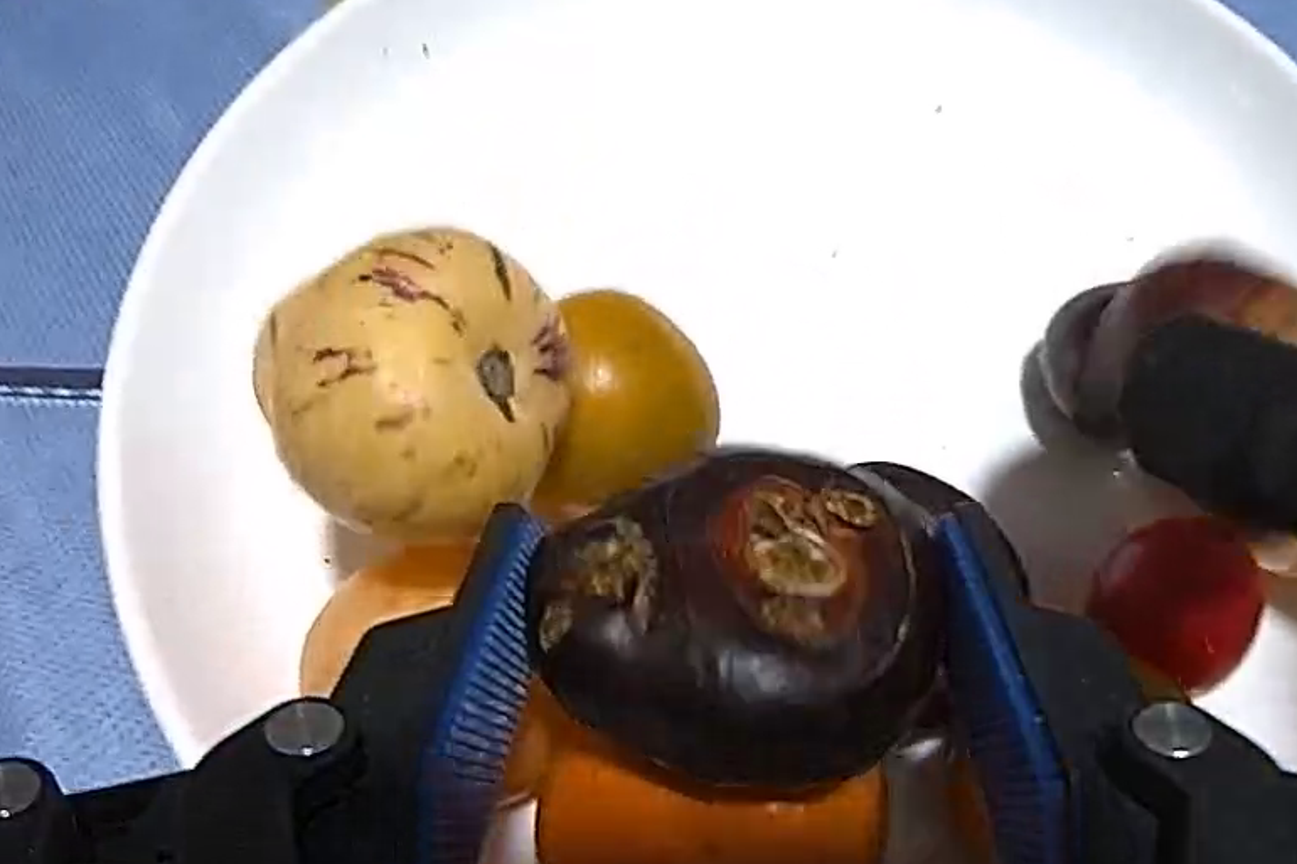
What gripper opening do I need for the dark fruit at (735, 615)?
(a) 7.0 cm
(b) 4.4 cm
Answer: (b)
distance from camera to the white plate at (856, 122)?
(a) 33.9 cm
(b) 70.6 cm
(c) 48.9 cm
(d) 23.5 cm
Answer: (d)
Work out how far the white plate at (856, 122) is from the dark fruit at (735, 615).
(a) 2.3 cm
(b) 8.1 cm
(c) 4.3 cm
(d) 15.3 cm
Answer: (d)
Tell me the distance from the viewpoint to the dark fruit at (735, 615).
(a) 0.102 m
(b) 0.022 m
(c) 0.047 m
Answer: (a)
